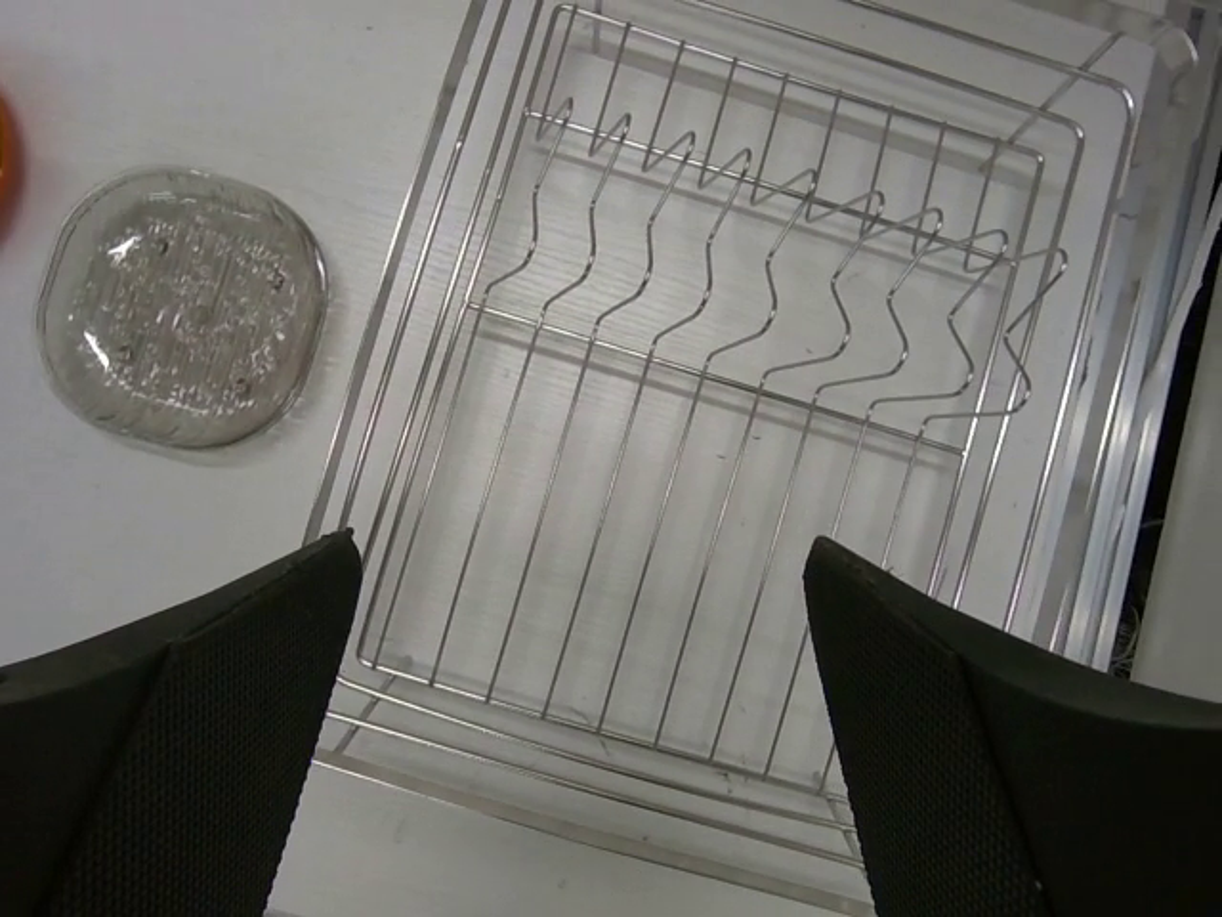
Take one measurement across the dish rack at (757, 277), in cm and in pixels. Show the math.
Physical span ≈ 40.8 cm
Edges: (382, 290), (1074, 489)
Span in pixels = √((1074 - 382)² + (489 - 290)²) = 720 px
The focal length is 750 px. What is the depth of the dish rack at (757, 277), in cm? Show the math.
Depth = focal length · physical span / span in pixels = 750 · 40.8 / 720 = 42.5 cm
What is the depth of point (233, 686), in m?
0.099
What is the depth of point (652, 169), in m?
0.418
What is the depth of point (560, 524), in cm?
41.0
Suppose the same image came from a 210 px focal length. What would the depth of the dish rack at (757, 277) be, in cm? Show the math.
Depth = focal length · physical span / span in pixels = 210 · 40.8 / 720 = 11.9 cm
